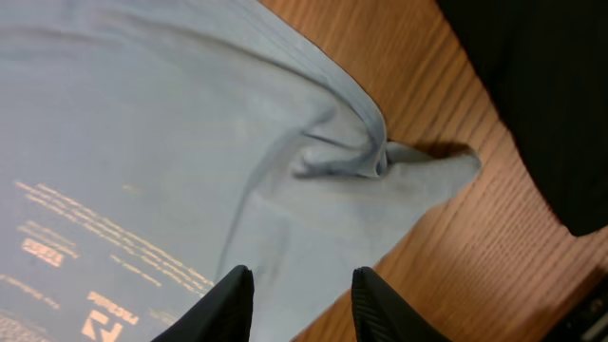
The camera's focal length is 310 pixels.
how far till the fingertips are even with the dark garment near (535, 41)
Give it in m. No need to be exact.
~0.14m.
The dark garment near (535, 41): left or right of the hand?
Right.
Find the gripper-frame vertical offset from the pointing axis to the dark garment near (535, 41). Give it in m. No need to be exact.
Up: 0.07m.
